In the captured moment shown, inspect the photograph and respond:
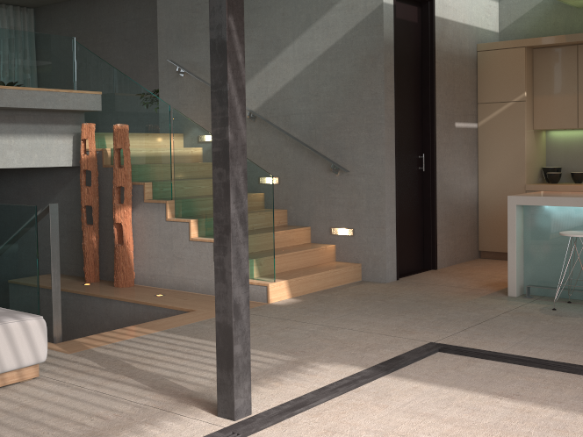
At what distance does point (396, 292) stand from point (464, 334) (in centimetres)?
170

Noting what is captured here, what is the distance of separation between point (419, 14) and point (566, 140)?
2.43 metres

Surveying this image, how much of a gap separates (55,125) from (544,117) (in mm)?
5416

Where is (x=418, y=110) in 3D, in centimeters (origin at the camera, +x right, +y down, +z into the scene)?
(138, -118, 833)

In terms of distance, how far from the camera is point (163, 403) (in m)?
4.19

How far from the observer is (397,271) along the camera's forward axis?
25.7 ft

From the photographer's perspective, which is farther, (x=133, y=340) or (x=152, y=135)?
(x=152, y=135)

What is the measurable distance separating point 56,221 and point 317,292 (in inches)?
103

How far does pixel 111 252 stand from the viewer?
8.18 m

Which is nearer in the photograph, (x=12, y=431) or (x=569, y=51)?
(x=12, y=431)

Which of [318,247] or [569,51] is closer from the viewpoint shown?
[318,247]

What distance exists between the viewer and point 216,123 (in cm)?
381

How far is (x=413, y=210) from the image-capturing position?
27.4 ft

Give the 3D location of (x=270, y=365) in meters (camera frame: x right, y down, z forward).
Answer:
(-0.13, 0.91, 4.86)

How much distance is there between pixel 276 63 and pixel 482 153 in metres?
2.71

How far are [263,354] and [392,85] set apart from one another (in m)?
3.55

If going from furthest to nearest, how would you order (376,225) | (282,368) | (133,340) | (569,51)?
1. (569,51)
2. (376,225)
3. (133,340)
4. (282,368)

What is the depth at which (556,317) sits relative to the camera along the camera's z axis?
19.7ft

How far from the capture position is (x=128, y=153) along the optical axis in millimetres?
7745

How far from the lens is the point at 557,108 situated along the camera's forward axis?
28.6ft

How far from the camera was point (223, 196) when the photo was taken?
3.82 m

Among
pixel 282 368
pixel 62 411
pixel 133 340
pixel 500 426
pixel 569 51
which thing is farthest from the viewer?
pixel 569 51

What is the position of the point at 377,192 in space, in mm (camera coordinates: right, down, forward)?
(854, -259, 7698)
